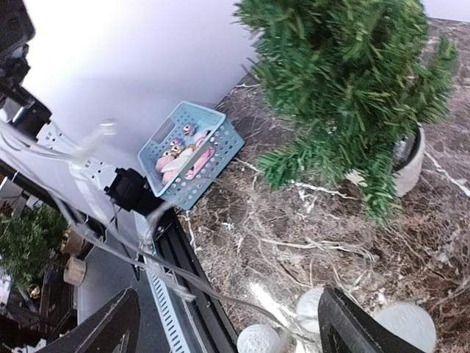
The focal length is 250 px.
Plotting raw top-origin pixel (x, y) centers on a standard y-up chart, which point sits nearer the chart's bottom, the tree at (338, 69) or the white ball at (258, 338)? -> the tree
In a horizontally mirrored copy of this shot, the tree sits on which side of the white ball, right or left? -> left
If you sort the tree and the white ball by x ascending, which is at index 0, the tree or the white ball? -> the white ball
